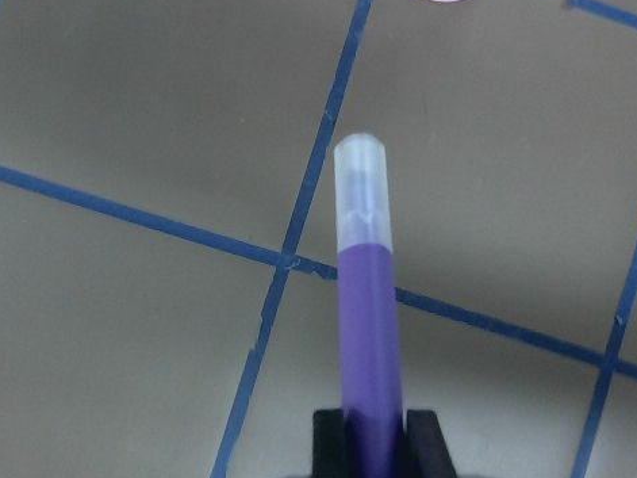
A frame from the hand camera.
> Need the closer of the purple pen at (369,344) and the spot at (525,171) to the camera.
The purple pen at (369,344).
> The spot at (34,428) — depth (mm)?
415 millimeters.
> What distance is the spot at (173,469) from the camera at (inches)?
16.6 inches.
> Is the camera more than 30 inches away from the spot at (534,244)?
No.
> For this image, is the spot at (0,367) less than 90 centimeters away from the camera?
Yes.
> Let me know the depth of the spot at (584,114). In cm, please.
44.3 centimeters.
